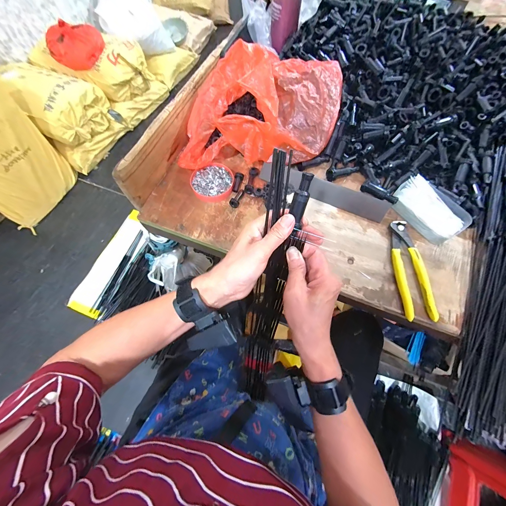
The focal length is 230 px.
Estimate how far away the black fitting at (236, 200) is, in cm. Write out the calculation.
Opposite edges: (242, 189), (233, 208)
Real span across the line of sight: about 3.9 cm
Apparent span = sqrt((242 - 233)^2 + (208 - 189)^2) = 21 px
Depth = focal length * real span / apparent span = 230 * 3.9 / 21 = 42.7 cm
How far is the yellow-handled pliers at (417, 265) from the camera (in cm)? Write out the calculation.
Opposite edges: (405, 221), (433, 322)
Real span across the line of sight: about 17.0 cm
Apparent span = sqrt((433 - 405)^2 + (322 - 221)^2) = 105 px
Depth = focal length * real span / apparent span = 230 * 17.0 / 105 = 37.2 cm
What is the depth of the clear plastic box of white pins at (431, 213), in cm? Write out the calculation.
Opposite edges: (400, 185), (458, 234)
Real span across the line of sight: about 13.5 cm
Apparent span = sqrt((458 - 400)^2 + (234 - 185)^2) = 76 px
Depth = focal length * real span / apparent span = 230 * 13.5 / 76 = 40.9 cm
